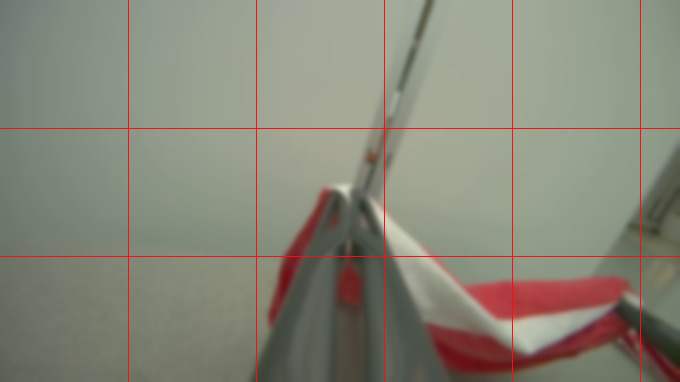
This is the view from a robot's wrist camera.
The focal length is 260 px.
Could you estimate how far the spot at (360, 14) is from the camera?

The spot at (360, 14) sits about 50.3cm away.

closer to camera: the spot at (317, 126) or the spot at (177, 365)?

That would be the spot at (177, 365).

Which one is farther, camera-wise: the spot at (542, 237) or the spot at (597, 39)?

The spot at (542, 237) lies farther out.

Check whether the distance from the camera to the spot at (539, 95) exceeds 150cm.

No

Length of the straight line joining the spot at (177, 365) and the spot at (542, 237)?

Straight line: 99.8cm.

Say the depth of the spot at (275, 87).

The camera is 52.7cm from the spot at (275, 87).

